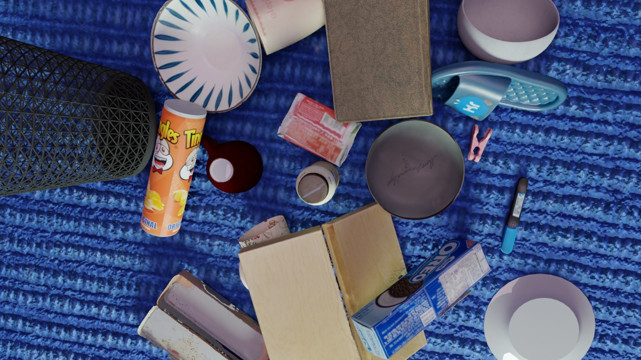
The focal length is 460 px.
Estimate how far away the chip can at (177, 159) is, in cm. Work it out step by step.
Edges: (187, 101), (156, 236)
Real size parallel to the image plane ≈ 21.5 cm
Size in pixels = √((187 − 156)² + (236 − 101)²) = 139 px
Depth = focal length × real size / size in pixels = 460 × 21.5 / 139 = 71.2 cm
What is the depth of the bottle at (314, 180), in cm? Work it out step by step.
Edges: (317, 162), (317, 205)
Real size parallel to the image plane ≈ 6.4 cm
Size in pixels = 205 − 162 = 43 px
Depth = focal length × real size / size in pixels = 460 × 6.4 / 43 = 68.5 cm
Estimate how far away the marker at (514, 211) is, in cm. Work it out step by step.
Edges: (523, 177), (505, 253)
Real size parallel to the image plane ≈ 12.4 cm
Size in pixels = √((523 − 505)² + (253 − 177)²) = 78 px
Depth = focal length × real size / size in pixels = 460 × 12.4 / 78 = 73.1 cm
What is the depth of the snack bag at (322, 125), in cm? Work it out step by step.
Edges: (286, 113), (351, 146)
Real size parallel to the image plane ≈ 11.5 cm
Size in pixels = √((351 − 286)² + (146 − 113)²) = 73 px
Depth = focal length × real size / size in pixels = 460 × 11.5 / 73 = 72.5 cm
